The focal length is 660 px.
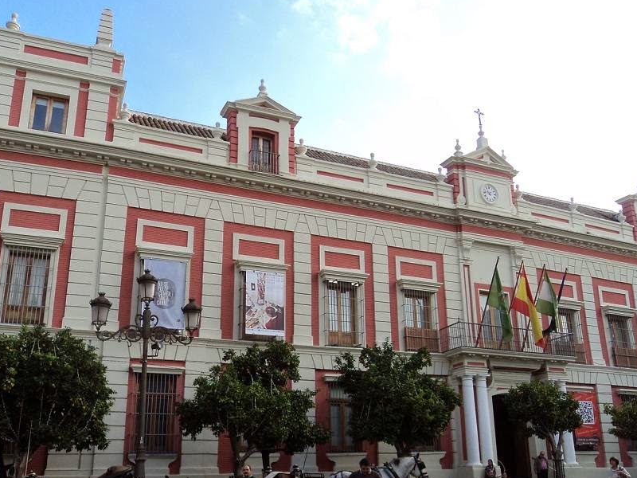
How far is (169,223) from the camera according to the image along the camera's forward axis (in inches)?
705

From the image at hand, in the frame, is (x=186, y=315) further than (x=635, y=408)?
No

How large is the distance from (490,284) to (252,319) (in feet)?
26.4

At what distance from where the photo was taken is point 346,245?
20.0m

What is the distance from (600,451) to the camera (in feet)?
70.2

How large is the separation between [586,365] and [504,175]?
7.16 metres

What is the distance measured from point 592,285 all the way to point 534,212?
340cm

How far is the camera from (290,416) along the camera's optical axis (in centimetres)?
1431

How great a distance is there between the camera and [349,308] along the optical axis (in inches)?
762

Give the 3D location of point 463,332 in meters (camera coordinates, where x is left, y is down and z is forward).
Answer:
(-4.51, 2.90, 20.37)

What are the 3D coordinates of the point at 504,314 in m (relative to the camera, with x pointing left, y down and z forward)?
(-5.55, 2.24, 19.60)

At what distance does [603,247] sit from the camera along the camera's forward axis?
2467 centimetres

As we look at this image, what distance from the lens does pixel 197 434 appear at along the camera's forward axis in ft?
50.6

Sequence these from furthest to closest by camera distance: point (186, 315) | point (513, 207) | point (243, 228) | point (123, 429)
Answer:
point (513, 207) > point (243, 228) > point (123, 429) > point (186, 315)

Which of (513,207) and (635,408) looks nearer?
(635,408)

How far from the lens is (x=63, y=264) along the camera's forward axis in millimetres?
16500

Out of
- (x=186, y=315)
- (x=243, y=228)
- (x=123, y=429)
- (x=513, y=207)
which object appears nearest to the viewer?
(x=186, y=315)

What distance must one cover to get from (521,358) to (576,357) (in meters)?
3.26

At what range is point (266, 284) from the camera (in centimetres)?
1798

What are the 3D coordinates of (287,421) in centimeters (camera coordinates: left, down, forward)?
(66, 396, 1426)

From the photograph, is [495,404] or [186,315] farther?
[495,404]

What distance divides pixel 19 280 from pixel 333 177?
937 centimetres

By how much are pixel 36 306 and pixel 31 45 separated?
23.7ft
